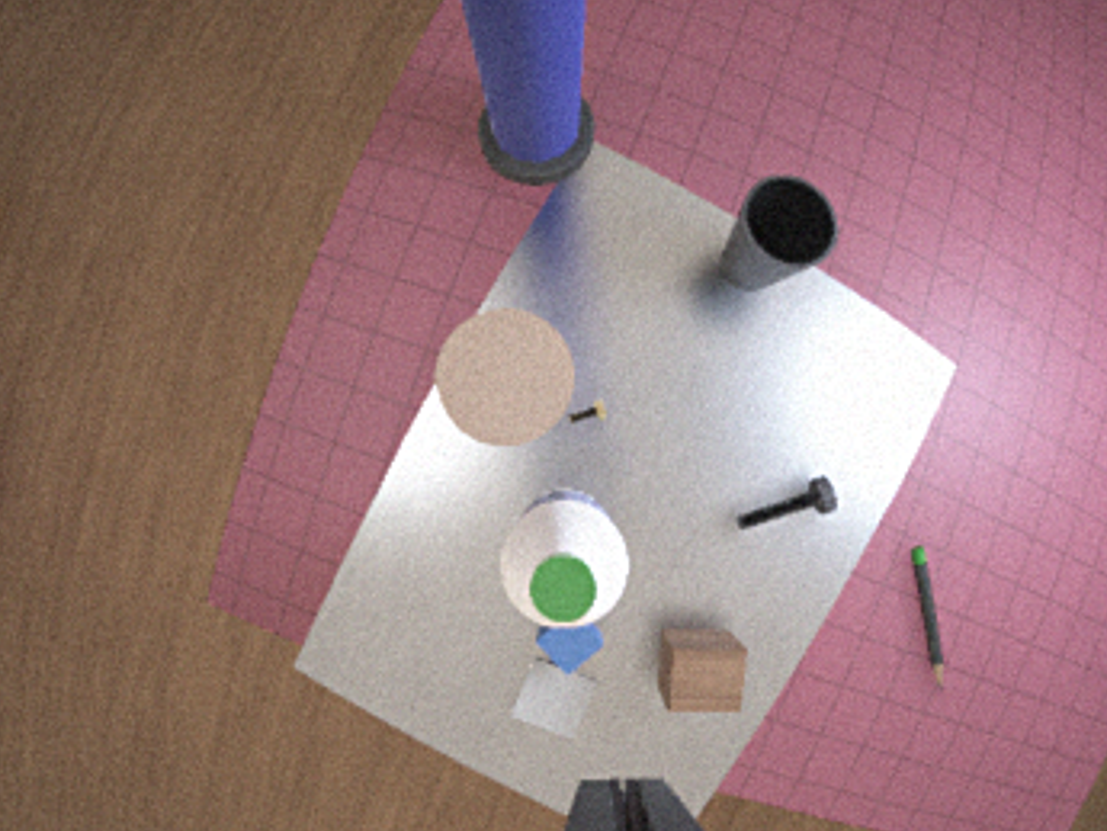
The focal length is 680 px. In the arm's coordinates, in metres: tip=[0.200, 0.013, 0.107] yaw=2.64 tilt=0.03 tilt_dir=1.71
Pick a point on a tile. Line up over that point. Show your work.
Tile: at (553, 697)
Spot straight below the gripper: (589, 600)
Gap right in the picture ≈ -0.020 m
Gap up in the picture ≈ -0.115 m
Picture right, in the arm's axes = (cos(yaw), sin(yaw)) = (cos(2.64), sin(2.64)) = (-0.877, 0.481)
Picture up, in the arm's axes = (-sin(yaw), cos(yaw)) = (-0.481, -0.877)
Move = gap right · picture right + gap up · picture up = -0.020 · (-0.877, 0.481) + (-0.115) · (-0.481, -0.877) = (0.073, 0.091) m
Target = tip + move = (0.200, 0.013) + (0.073, 0.091) = (0.273, 0.104) m
Length of the move = √(0.073² + 0.091²) = 0.117 m
Lined up before moving (within 0.02 m)? 0.117 ≥ 0.02, so no
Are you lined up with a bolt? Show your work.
Bolt: at (794, 505)
Spot straight below the gripper: (589, 600)
Gap right in the picture ≈ 0.157 m
Gap up in the picture ≈ 0.036 m
Picture right, in the arm's axes = (cos(yaw), sin(yaw)) = (cos(2.64), sin(2.64)) = (-0.877, 0.481)
Picture up, in the arm's axes = (-sin(yaw), cos(yaw)) = (-0.481, -0.877)
Move = gap right · picture right + gap up · picture up = 0.157 · (-0.877, 0.481) + 0.036 · (-0.481, -0.877) = (-0.155, 0.044) m
Target = tip + move = (0.200, 0.013) + (-0.155, 0.044) = (0.045, 0.057) m
Length of the move = √((-0.155)² + 0.044²) = 0.161 m
Lined up (within 0.02 m)? 0.161 ≥ 0.02, so no
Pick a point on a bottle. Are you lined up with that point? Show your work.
Bottle: at (563, 572)
Spot straight below the gripper: (589, 600)
Gap right in the picture ≈ -0.013 m
Gap up in the picture ≈ 0.019 m
Picture right, in the arm's axes = (cos(yaw), sin(yaw)) = (cos(2.64), sin(2.64)) = (-0.877, 0.481)
Picture up, in the arm's axes = (-sin(yaw), cos(yaw)) = (-0.481, -0.877)
Move = gap right · picture right + gap up · picture up = -0.013 · (-0.877, 0.481) + 0.019 · (-0.481, -0.877) = (0.002, -0.023) m
Target = tip + move = (0.200, 0.013) + (0.002, -0.023) = (0.202, -0.010) m
Length of the move = √(0.002² + (-0.023)²) = 0.023 m
Lined up (within 0.02 m)? 0.023 ≥ 0.02, so no
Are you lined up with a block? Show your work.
Block: at (701, 672)
Spot straight below the gripper: (589, 600)
Gap right in the picture ≈ 0.083 m
Gap up in the picture ≈ -0.078 m
Picture right, in the arm's axes = (cos(yaw), sin(yaw)) = (cos(2.64), sin(2.64)) = (-0.877, 0.481)
Picture up, in the arm's axes = (-sin(yaw), cos(yaw)) = (-0.481, -0.877)
Move = gap right · picture right + gap up · picture up = 0.083 · (-0.877, 0.481) + (-0.078) · (-0.481, -0.877) = (-0.035, 0.108) m
Target = tip + move = (0.200, 0.013) + (-0.035, 0.108) = (0.165, 0.121) m
Length of the move = √((-0.035)² + 0.108²) = 0.114 m
Lined up (within 0.02 m)? 0.114 ≥ 0.02, so no
